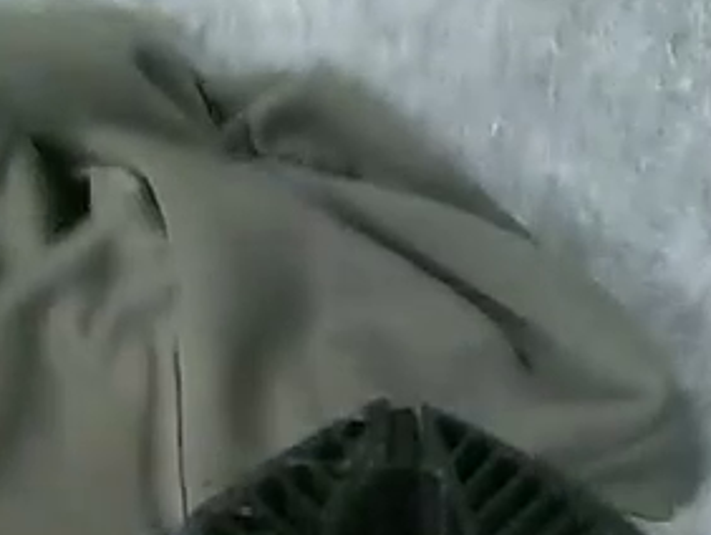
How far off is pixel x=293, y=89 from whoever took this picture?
24.1cm

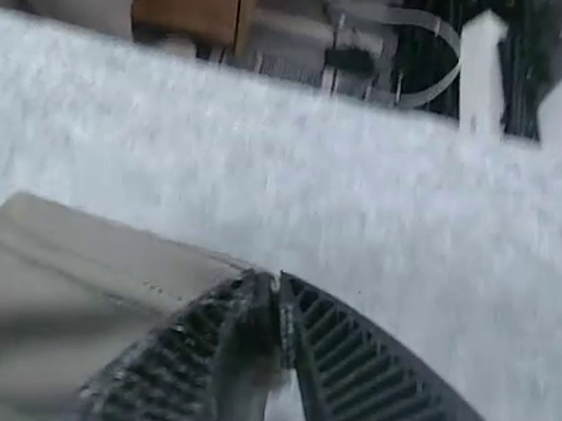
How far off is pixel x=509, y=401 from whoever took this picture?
26.9cm

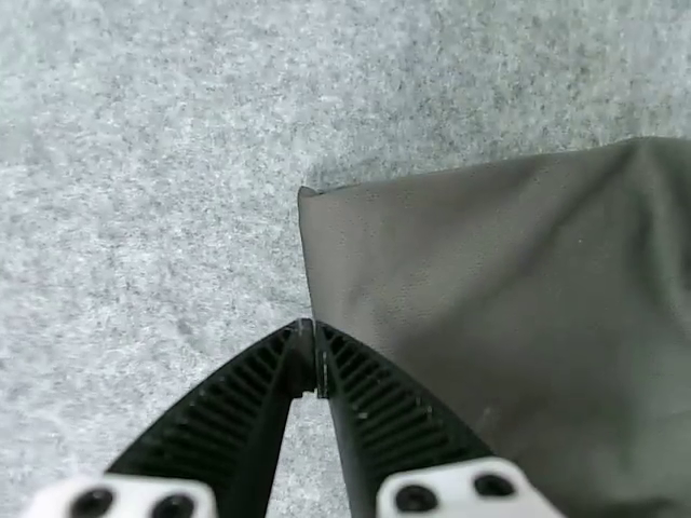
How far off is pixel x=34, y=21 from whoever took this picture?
18.5cm

